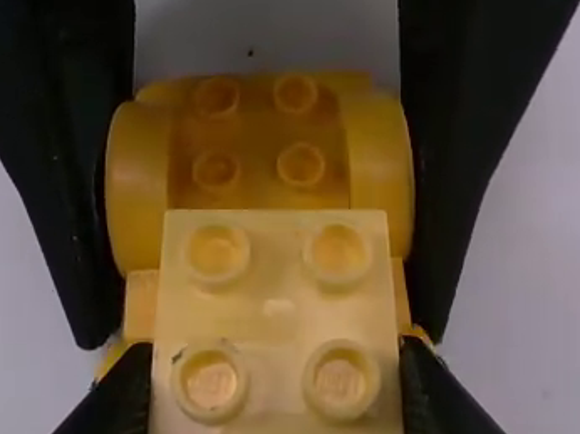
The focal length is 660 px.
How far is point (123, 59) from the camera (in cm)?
13.4
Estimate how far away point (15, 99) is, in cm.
10.1
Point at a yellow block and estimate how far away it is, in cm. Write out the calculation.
Location: (277, 409)
Opposite edges: (153, 370), (396, 370)
Span in pixels = 396 - 153 = 243 px
Actual span ≈ 3.1 cm
Distance from the camera = focal length * actual span / span in pixels = 660 * 3.1 / 243 = 8.4 cm
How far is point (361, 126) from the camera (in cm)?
10.8
